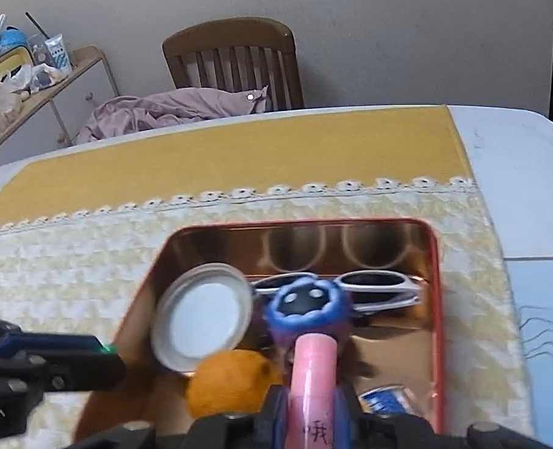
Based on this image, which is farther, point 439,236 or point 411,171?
point 411,171

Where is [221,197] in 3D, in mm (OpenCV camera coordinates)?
(-55, -28, 460)

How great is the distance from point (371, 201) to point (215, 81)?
975 mm

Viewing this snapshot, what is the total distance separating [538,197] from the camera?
1.201 ft

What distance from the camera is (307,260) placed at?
321 mm

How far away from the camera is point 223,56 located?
1.203 metres

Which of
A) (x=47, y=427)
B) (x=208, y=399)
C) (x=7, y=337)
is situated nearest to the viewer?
(x=7, y=337)

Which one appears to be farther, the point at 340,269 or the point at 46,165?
the point at 46,165

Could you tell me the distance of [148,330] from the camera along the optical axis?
0.937 ft

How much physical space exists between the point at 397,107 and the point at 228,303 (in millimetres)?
374

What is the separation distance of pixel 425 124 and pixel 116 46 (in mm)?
1087

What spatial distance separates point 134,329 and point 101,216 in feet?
0.857

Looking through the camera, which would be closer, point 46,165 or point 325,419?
point 325,419

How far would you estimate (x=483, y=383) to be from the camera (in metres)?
0.241

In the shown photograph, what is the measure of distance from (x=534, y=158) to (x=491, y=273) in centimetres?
18.5

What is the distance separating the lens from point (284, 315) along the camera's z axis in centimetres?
25.2

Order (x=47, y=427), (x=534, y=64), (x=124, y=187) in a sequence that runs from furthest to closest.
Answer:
(x=534, y=64) > (x=124, y=187) > (x=47, y=427)

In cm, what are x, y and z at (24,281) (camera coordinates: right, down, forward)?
(-27.6, 5.3, 44.0)

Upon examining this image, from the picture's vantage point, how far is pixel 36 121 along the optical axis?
97.6 cm

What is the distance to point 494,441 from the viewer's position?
74 mm

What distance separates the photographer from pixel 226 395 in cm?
21.4

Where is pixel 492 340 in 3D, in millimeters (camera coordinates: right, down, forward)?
(139, 72, 263)

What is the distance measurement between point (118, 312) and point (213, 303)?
0.396 ft
